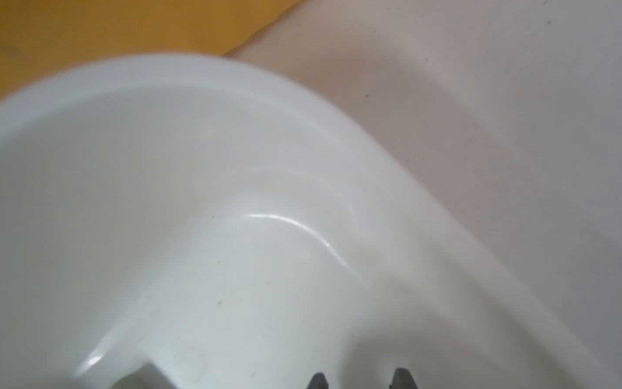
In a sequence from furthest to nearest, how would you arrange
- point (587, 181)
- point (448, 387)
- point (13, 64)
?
1. point (587, 181)
2. point (448, 387)
3. point (13, 64)

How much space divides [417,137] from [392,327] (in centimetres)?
7.2

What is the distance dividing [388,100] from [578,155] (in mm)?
84

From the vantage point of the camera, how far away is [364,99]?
0.414 ft

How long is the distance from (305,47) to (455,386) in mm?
137

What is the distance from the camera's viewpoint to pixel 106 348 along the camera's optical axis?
10.5cm

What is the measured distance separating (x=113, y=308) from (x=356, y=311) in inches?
3.42

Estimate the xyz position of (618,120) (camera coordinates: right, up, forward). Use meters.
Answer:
(0.135, 0.030, 0.123)

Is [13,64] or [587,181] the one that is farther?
[587,181]

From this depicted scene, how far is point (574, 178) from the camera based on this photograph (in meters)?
0.119

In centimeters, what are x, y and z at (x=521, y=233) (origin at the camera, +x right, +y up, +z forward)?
(8.7, -1.5, 11.5)

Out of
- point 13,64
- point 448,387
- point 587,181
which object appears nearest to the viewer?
point 13,64

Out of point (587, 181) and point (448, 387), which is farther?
point (587, 181)

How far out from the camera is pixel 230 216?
10.9 cm

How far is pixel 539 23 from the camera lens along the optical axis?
5.23 inches

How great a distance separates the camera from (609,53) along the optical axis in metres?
0.129

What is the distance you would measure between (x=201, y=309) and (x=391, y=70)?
11.8 centimetres

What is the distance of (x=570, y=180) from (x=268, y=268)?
13.0cm

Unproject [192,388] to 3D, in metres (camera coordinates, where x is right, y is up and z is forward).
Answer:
(-0.042, -0.066, 0.105)

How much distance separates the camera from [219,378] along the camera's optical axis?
105mm

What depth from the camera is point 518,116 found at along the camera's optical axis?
4.91 inches

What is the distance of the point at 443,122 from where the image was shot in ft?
0.410

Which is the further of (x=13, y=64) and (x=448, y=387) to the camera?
(x=448, y=387)
